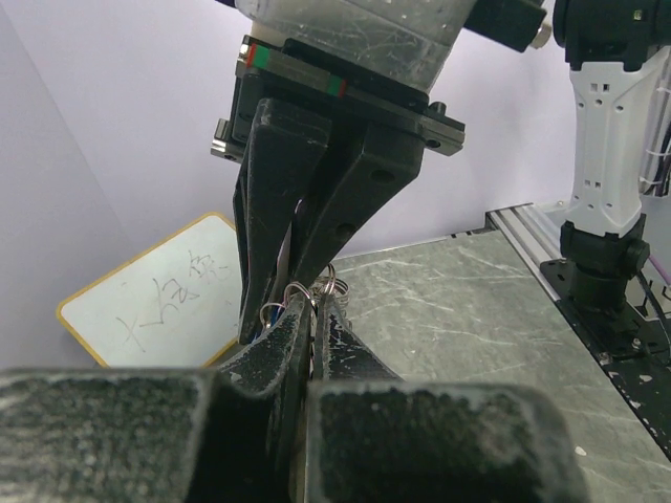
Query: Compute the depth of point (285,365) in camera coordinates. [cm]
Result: Approximately 8.2 cm.
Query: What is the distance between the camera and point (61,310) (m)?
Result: Around 0.567 m.
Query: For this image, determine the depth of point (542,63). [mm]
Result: Point (542,63) sits about 666 mm away.
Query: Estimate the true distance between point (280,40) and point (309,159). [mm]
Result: roughly 36 mm
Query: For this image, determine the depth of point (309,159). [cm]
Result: That's 12.9 cm.
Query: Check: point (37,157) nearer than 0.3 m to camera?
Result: No
